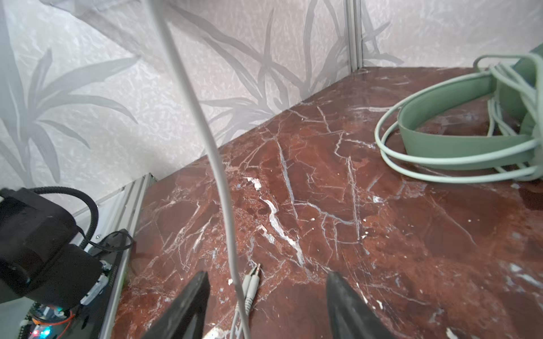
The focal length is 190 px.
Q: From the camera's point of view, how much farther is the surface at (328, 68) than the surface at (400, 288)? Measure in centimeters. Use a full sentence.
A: The surface at (328, 68) sits deeper in the scene than the surface at (400, 288), by 47 centimetres.
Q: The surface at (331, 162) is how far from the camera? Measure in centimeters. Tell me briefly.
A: The surface at (331, 162) is at a depth of 31 centimetres.
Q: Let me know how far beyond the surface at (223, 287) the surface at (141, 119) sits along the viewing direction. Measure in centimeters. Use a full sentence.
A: The surface at (141, 119) is more remote from the camera than the surface at (223, 287) by 28 centimetres.
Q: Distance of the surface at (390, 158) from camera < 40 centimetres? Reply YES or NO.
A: YES
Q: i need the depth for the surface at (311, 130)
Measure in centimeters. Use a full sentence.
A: Seen from the camera, the surface at (311, 130) lies at a depth of 41 centimetres.
